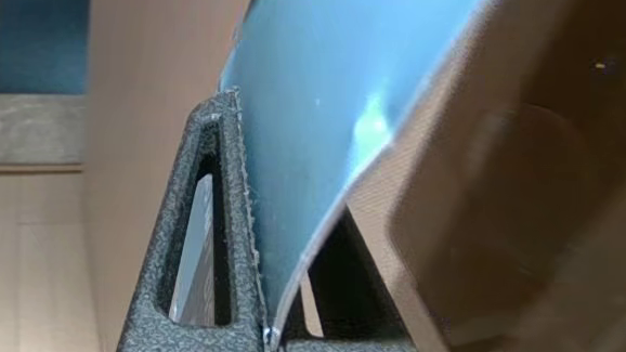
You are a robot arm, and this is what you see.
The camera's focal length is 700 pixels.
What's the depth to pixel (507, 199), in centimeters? 18cm
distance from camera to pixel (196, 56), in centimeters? 46cm
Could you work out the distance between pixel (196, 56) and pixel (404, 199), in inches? 11in
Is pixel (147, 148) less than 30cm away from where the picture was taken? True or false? false
